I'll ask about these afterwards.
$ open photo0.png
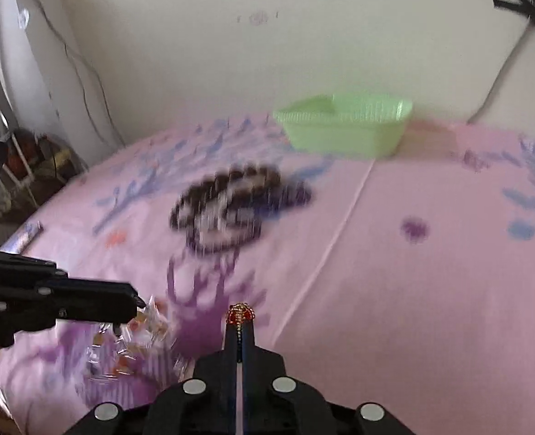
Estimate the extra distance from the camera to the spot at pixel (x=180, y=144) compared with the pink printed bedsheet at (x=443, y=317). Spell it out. Thirty-nine centimetres.
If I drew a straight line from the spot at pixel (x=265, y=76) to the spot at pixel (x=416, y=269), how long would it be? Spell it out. Forty-six centimetres.
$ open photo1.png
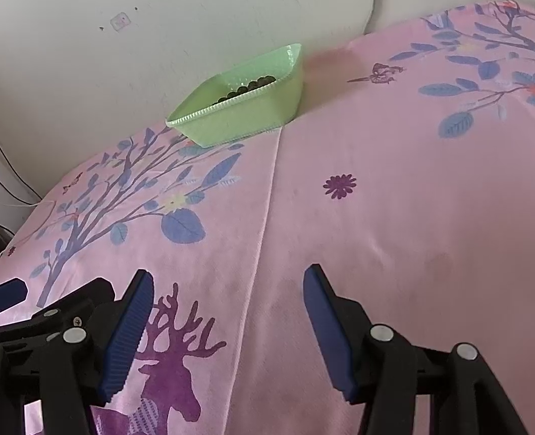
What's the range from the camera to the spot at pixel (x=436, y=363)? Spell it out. Eight centimetres.
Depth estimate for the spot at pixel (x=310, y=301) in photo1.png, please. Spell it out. Eleven centimetres.
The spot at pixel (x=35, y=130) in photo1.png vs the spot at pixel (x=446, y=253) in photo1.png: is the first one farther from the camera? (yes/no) Yes.
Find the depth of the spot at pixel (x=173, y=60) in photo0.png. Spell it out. Fifty-five centimetres.
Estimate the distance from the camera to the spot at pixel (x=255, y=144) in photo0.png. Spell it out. Forty-three centimetres.
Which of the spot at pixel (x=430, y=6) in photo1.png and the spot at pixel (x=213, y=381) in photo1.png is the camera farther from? The spot at pixel (x=430, y=6) in photo1.png.
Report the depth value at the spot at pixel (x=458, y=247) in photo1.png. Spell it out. Fifteen centimetres.
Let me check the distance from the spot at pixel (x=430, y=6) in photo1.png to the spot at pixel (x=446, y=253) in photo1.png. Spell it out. Forty-three centimetres.
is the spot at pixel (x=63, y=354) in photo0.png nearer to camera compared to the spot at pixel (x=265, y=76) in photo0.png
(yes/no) Yes.
